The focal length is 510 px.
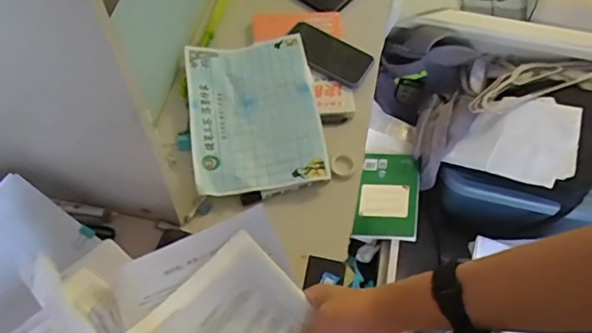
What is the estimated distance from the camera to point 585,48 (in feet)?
4.325

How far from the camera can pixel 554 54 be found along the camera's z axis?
133.9cm

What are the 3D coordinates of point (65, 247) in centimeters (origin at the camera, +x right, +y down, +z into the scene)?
(-30.4, 10.7, 66.5)

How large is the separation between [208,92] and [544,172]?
0.796m

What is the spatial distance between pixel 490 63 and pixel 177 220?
41.40 inches

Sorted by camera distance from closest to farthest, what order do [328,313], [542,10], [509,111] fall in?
[328,313] < [509,111] < [542,10]

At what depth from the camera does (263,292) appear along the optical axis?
1.905 feet

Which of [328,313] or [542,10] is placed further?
[542,10]

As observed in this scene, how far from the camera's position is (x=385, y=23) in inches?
52.73

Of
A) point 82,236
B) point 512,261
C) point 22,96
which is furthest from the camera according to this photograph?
point 82,236

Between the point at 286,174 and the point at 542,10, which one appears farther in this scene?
the point at 542,10

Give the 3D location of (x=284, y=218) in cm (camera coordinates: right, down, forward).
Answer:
(-1.7, 7.8, 76.3)

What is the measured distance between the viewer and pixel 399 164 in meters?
1.328

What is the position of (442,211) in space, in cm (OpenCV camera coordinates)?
(42.3, 12.8, 145.6)

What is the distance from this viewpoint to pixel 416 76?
1373mm

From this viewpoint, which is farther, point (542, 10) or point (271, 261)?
point (542, 10)

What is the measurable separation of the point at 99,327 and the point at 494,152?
1006mm

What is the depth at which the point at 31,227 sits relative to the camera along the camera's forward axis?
0.651 m

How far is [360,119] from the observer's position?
0.853m

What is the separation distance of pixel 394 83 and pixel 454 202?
37.1 centimetres

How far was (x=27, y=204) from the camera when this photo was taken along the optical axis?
65.3cm

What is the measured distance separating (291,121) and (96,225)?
1.088 feet

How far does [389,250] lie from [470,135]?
0.348 metres
